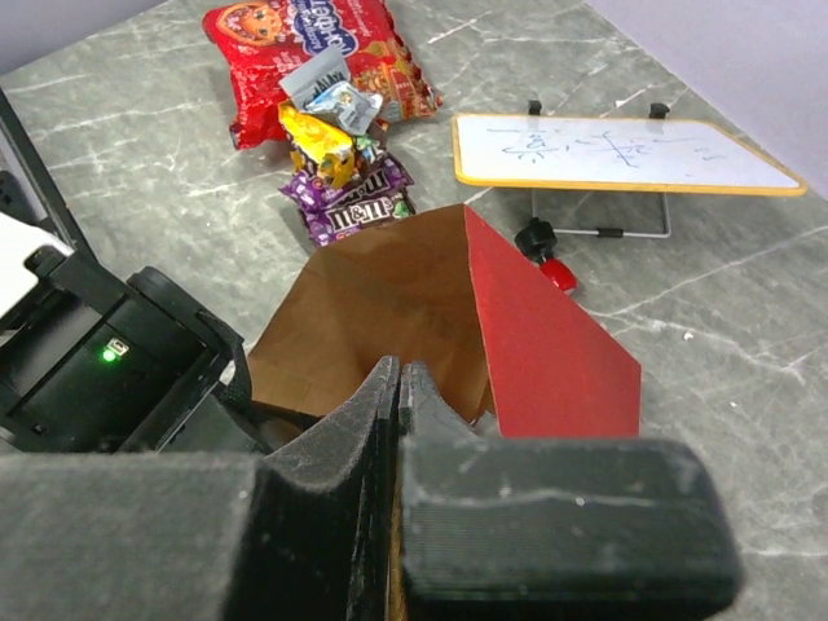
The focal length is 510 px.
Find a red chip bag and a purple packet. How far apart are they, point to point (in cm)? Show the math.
Red chip bag: at (268, 38), depth ≈ 56.7 cm
Purple packet: at (329, 225), depth ≈ 53.6 cm
Difference in the image plane ≈ 22.9 cm
Depth difference = 56.7 - 53.6 = 3.1 cm
Straight-line distance = √(difference in the image plane² + depth difference²) = √(22.9² + 3.1²) = 23.1 cm
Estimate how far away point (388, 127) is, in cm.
61.2
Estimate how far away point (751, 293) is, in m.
0.54
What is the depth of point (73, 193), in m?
0.58
